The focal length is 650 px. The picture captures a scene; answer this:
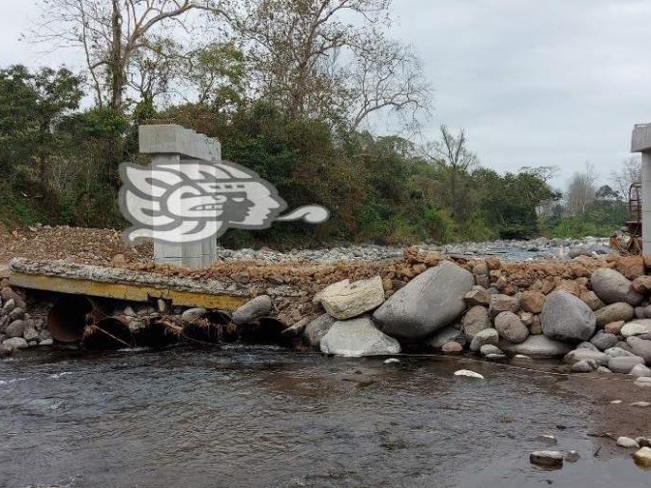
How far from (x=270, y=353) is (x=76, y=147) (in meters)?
11.6

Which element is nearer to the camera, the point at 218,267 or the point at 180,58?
the point at 218,267

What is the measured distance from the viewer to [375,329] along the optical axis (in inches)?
342

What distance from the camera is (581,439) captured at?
16.3 ft

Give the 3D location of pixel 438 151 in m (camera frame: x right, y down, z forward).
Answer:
(7.35, -6.03, 42.39)

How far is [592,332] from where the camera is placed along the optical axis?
7.79 m

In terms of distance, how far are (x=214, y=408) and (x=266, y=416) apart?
604 mm

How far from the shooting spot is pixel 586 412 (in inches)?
222

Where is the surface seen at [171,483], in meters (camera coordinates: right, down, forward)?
(-1.02, 1.59, 4.34)

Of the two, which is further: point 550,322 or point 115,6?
point 115,6

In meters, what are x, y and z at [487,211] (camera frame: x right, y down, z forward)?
(9.78, -1.99, 39.52)

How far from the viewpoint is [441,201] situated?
3782cm

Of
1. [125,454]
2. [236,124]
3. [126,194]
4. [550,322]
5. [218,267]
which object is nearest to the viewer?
[125,454]

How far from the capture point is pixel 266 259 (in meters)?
16.7

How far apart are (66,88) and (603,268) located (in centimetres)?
1424

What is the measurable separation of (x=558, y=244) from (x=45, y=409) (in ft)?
95.8

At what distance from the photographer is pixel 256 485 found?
168 inches

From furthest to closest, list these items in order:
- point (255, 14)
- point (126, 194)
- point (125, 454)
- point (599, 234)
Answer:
point (599, 234) → point (255, 14) → point (126, 194) → point (125, 454)

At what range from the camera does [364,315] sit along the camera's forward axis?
892 cm

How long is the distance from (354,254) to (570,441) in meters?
16.4

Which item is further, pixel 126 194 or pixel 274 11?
pixel 274 11

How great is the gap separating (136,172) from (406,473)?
14.1 m

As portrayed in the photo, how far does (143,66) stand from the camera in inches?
870
